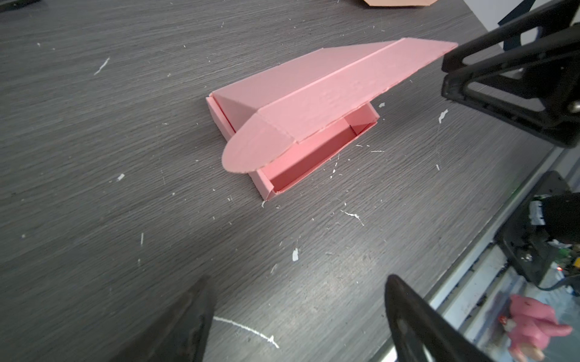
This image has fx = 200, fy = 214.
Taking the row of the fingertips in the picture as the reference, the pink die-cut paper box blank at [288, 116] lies above it.
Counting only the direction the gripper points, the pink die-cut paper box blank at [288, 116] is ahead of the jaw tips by 1.8in.
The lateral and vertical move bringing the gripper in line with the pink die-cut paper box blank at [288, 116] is 0.1in left and 2.6in up.
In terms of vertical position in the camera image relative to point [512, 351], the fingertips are further up.
